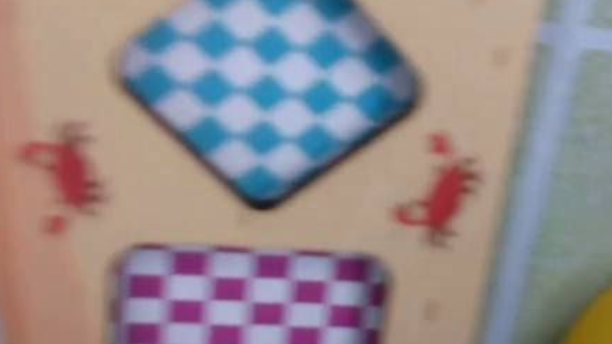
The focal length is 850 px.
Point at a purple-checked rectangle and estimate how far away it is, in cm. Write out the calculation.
Location: (247, 330)
Endpoints: (112, 329), (380, 338)
Size in the image = √((380 − 112)² + (338 − 329)²) = 268 px
True size ≈ 3.5 cm
Distance from the camera = focal length × true size / size in the image = 850 × 3.5 / 268 = 11.1 cm
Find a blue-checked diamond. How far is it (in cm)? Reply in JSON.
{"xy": [268, 65], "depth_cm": 10.0}
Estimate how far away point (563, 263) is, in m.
0.12
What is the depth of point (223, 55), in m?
0.10
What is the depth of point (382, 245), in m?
0.11
